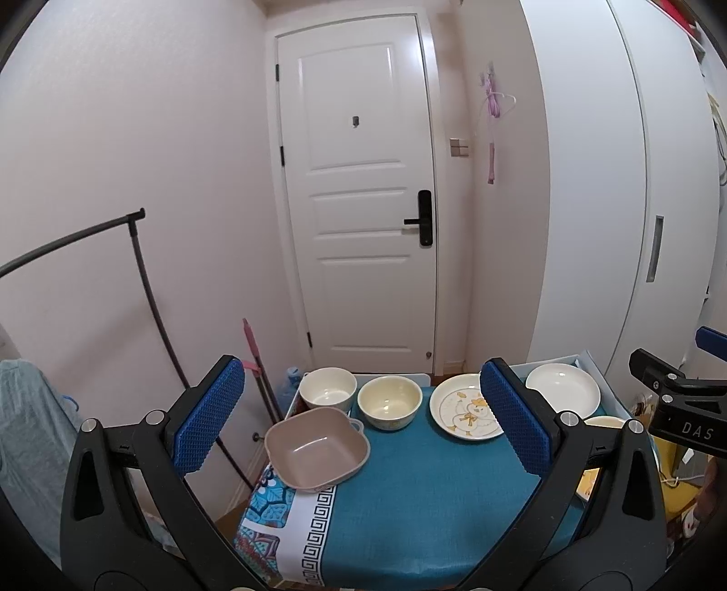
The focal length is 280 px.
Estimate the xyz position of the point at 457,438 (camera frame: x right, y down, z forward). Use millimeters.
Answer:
(180, 287, 454)

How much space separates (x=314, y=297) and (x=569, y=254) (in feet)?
4.060

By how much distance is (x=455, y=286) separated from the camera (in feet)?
4.529

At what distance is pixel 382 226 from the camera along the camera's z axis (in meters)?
1.325

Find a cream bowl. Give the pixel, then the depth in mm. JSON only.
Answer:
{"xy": [390, 403], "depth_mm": 533}

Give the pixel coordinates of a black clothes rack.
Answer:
[149, 290]

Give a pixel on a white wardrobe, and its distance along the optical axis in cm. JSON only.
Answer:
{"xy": [591, 182], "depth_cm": 45.4}

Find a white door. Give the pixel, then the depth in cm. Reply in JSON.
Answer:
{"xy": [359, 195], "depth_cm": 128.7}

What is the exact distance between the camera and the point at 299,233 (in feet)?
4.546

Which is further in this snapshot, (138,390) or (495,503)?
(138,390)

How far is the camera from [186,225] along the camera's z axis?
2.452ft

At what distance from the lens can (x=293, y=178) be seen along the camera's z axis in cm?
128.9

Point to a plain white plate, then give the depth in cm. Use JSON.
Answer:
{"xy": [562, 390], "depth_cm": 47.8}

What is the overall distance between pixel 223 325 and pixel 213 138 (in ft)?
2.291

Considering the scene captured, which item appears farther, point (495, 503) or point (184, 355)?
point (184, 355)

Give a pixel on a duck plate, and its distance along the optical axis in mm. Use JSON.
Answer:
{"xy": [464, 414], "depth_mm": 503}

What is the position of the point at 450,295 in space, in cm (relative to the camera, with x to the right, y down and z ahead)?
(45.1, 4.2, 140.1)

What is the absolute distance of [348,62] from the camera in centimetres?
103.7

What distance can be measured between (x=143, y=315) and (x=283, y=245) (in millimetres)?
893

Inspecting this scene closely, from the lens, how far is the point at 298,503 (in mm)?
343

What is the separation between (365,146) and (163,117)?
89.3 centimetres

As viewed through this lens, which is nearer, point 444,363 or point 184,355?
point 184,355

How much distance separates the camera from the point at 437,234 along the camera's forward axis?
1.300 meters
